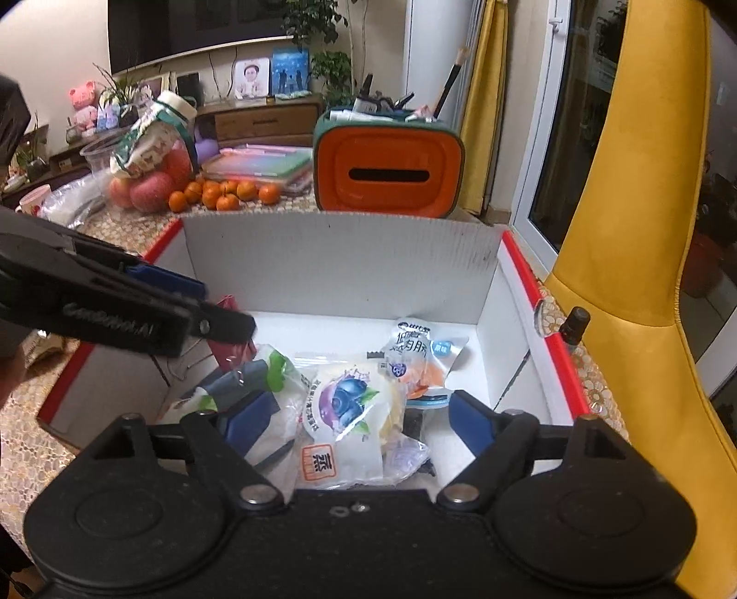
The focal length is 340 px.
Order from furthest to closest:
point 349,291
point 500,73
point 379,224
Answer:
point 500,73 → point 349,291 → point 379,224

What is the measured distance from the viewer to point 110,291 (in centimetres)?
9.1

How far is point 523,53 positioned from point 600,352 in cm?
138.4

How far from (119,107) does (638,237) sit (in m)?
2.363

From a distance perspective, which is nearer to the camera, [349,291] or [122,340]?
[122,340]

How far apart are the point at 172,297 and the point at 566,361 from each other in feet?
0.622

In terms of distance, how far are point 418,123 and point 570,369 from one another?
1.096 ft

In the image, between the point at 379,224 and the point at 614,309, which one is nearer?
the point at 379,224

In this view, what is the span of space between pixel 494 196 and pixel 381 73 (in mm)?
853

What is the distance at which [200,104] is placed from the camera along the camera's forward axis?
1526mm

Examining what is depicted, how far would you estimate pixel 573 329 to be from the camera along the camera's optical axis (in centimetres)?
26.2

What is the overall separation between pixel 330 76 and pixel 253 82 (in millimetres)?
467

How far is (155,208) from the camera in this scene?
19.54 inches

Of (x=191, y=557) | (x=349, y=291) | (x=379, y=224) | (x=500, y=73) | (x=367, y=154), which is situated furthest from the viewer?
(x=500, y=73)

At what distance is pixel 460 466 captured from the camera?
0.731 feet

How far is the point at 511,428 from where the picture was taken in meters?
0.082

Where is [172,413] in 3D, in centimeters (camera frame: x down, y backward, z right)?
(6.3, -18.9, -12.0)

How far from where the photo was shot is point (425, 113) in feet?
1.344

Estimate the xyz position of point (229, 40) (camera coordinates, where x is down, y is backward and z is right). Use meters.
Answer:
(-1.467, -1.295, -0.705)

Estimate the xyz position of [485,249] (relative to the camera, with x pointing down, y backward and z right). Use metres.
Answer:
(-0.054, -0.268, 0.102)

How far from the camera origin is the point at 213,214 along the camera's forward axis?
0.854ft

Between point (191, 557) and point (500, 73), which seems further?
point (500, 73)

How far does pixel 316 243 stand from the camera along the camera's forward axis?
27.7 centimetres
